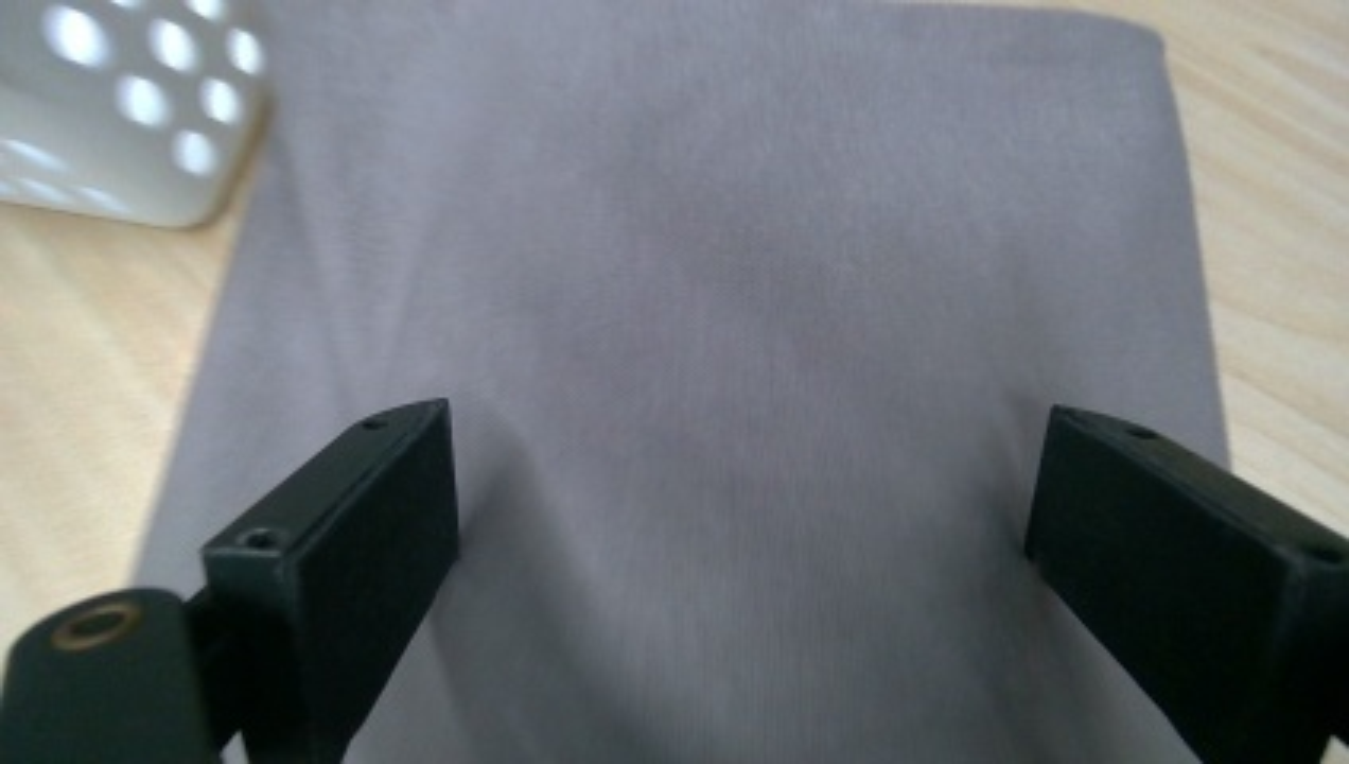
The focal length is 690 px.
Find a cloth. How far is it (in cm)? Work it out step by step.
Position in the image: (717, 319)
Edge pixels: (195, 382), (1216, 382)
Apparent size = 1216 - 195 = 1021 px
Physical size: about 21.2 cm
Distance = focal length * physical size / apparent size = 690 * 21.2 / 1021 = 14.3 cm
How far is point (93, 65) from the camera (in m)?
0.121
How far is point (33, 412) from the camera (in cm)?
14.6
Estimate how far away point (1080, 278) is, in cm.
14.8
